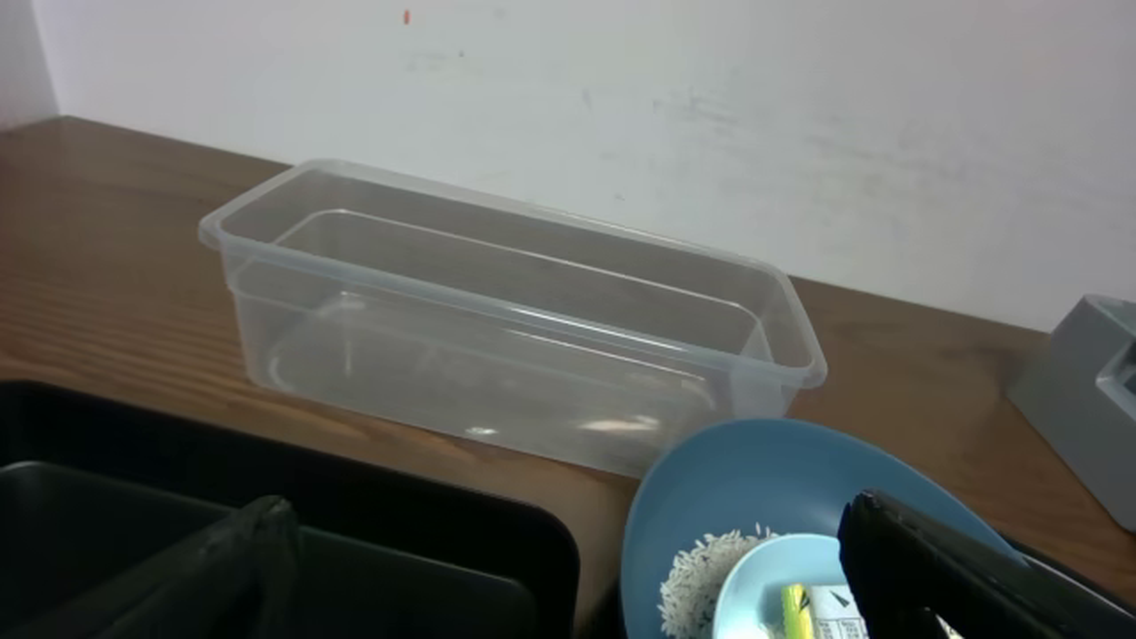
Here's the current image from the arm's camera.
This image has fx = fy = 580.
The object referred to as the tub is roughly 28.7 centimeters long.
From where the picture was taken, the tub is about 28.1 centimeters away.
